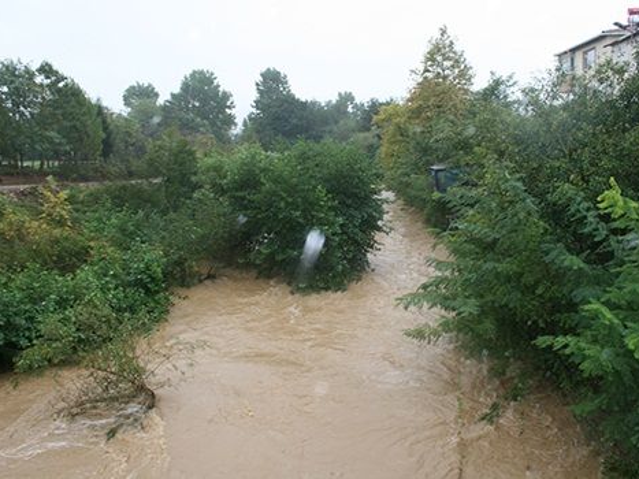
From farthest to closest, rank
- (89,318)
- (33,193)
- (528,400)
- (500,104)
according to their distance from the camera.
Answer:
(33,193) > (500,104) > (89,318) > (528,400)

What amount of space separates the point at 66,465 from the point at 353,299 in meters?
5.89

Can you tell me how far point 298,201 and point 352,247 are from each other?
1.46m

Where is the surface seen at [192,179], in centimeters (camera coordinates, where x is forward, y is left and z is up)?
(1473, 334, 156)

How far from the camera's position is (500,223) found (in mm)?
5123

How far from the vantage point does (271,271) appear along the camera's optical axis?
11.5 metres

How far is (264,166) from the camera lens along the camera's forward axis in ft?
38.4

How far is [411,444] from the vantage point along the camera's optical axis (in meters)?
5.13

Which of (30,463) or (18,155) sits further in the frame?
(18,155)

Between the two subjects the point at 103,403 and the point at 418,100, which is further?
the point at 418,100

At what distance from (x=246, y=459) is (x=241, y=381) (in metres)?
1.67

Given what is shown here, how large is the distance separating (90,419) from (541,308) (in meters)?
4.44

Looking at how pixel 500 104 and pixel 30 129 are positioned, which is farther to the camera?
pixel 30 129

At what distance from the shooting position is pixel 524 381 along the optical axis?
5.47 meters

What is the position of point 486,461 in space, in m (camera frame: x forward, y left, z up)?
(4.76, -1.42, -1.88)

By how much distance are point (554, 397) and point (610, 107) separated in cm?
321

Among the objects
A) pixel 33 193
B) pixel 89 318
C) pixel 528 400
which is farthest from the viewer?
pixel 33 193

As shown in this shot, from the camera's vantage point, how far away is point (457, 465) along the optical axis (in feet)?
15.6

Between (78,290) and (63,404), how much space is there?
2.47 meters

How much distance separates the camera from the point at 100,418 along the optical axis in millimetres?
5640

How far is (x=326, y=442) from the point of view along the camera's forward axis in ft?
17.0

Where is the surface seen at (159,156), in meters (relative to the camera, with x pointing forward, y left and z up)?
(16.16, 4.61, 2.38)

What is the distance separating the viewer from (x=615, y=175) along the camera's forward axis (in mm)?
5348
